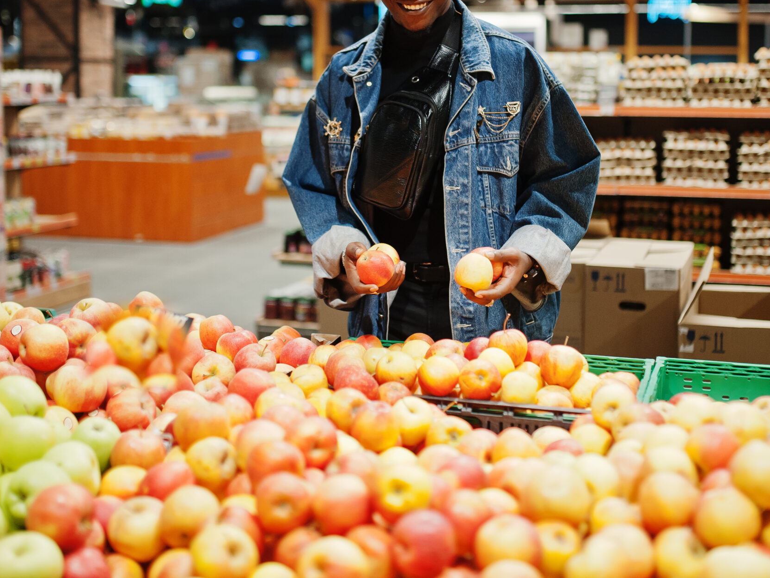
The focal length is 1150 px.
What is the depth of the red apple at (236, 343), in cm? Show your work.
Endpoints: (219, 353), (248, 330)
Physical span ≈ 6.7 cm
Span in pixels = sqrt((248 - 219)^2 + (353 - 330)^2) = 37 px
Depth = focal length * physical span / span in pixels = 1150 * 6.7 / 37 = 208.2 cm
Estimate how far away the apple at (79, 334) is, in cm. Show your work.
Endpoints: (65, 318), (77, 355)
Physical span ≈ 6.7 cm
Span in pixels = sqrt((77 - 65)^2 + (355 - 318)^2) = 39 px
Depth = focal length * physical span / span in pixels = 1150 * 6.7 / 39 = 197.6 cm
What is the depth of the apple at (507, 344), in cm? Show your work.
Endpoints: (492, 333), (524, 360)
Physical span ≈ 7.9 cm
Span in pixels = sqrt((524 - 492)^2 + (360 - 333)^2) = 42 px
Depth = focal length * physical span / span in pixels = 1150 * 7.9 / 42 = 216.3 cm
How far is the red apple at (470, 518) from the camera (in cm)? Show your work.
Endpoints: (450, 493), (471, 550)
Physical span ≈ 7.4 cm
Span in pixels = sqrt((471 - 450)^2 + (550 - 493)^2) = 61 px
Depth = focal length * physical span / span in pixels = 1150 * 7.4 / 61 = 139.5 cm
